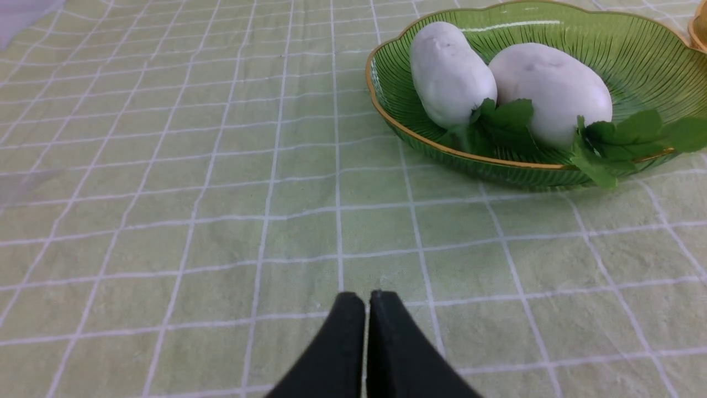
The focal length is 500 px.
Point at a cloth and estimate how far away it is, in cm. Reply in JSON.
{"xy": [165, 220], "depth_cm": 32.7}
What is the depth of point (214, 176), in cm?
36.0
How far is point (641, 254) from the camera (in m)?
0.28
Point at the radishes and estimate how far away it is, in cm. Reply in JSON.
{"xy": [449, 71], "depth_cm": 34.1}
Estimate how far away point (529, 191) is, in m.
0.32
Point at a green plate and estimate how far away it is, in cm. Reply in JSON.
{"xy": [635, 50], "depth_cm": 40.1}
